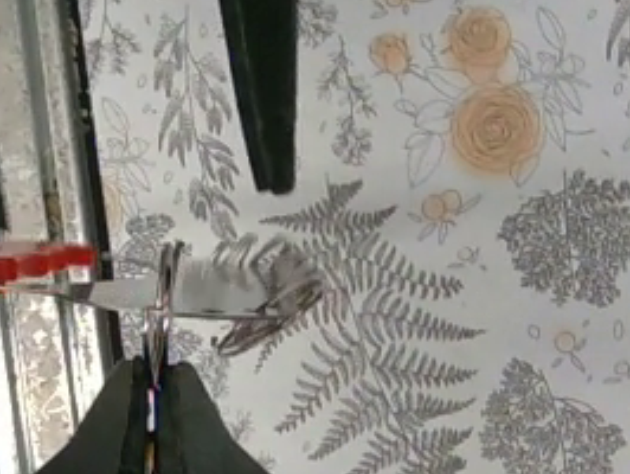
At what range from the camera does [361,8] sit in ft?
1.424

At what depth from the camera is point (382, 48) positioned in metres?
0.433

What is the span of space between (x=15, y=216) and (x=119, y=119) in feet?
0.226

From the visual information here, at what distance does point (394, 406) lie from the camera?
1.398 ft

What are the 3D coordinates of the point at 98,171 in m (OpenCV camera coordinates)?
(-0.105, -0.031, 0.440)

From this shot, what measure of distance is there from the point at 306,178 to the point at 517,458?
15.5cm

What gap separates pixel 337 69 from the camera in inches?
17.05

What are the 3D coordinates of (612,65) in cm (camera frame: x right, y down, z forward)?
(12.7, -7.4, 43.1)

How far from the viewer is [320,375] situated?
0.427 m

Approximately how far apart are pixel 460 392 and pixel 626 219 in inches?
4.07

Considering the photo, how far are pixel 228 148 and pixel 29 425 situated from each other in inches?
6.41

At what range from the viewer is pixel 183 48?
0.435 meters

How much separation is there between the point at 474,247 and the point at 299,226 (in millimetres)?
78

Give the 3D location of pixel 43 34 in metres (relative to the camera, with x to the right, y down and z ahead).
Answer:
(-0.131, -0.098, 0.437)

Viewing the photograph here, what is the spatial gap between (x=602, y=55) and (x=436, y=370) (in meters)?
0.156

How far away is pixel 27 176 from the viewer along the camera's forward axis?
0.434 meters

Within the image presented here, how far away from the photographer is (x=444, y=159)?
16.95 inches

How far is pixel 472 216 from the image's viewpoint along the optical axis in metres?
0.429
